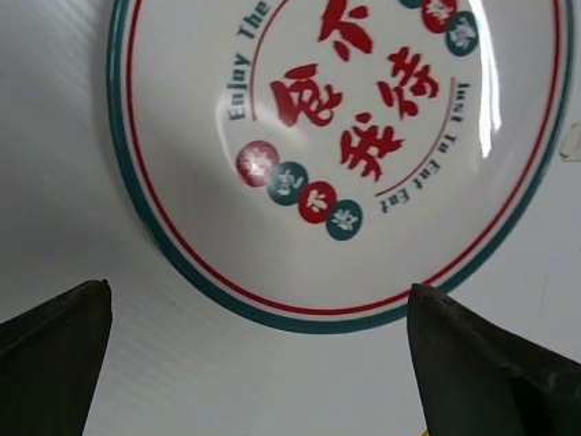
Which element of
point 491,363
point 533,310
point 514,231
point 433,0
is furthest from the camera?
point 533,310

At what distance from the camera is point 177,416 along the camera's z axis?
9.39 inches

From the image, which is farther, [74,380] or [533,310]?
[533,310]

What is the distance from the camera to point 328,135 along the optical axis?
9.02 inches

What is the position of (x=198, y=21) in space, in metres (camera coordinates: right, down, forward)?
(-0.033, -0.071, 0.195)

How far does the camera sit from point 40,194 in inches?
7.49

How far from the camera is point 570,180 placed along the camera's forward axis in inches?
11.68

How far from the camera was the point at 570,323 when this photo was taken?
1.094 feet

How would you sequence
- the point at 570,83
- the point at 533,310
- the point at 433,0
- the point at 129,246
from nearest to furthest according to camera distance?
the point at 129,246
the point at 433,0
the point at 570,83
the point at 533,310

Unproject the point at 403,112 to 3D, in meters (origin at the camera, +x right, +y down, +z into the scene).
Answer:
(0.050, -0.046, 0.241)

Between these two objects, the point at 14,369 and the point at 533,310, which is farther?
the point at 533,310

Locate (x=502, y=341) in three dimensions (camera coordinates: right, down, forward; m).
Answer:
(0.039, 0.023, 0.098)

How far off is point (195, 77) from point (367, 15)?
7.6 centimetres

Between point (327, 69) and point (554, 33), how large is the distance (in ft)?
0.387

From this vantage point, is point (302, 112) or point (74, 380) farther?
point (302, 112)

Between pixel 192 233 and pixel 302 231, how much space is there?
50 millimetres

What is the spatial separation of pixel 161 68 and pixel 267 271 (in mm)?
95

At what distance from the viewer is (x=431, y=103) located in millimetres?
246

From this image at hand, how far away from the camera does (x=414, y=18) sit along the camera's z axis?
0.230 metres

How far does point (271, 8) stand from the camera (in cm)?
20.5

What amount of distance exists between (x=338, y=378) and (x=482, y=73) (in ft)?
0.530

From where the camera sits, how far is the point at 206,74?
0.202 metres

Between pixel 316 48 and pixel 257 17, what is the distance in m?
0.027
